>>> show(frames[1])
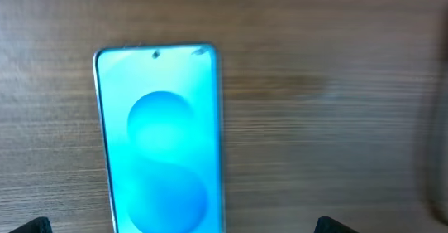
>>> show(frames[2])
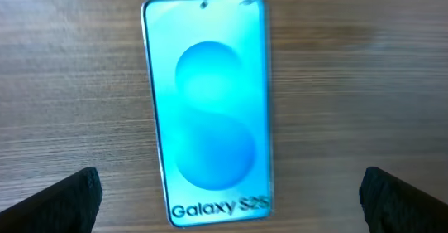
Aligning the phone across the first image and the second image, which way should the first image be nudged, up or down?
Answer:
up
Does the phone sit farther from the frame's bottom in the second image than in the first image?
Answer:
yes
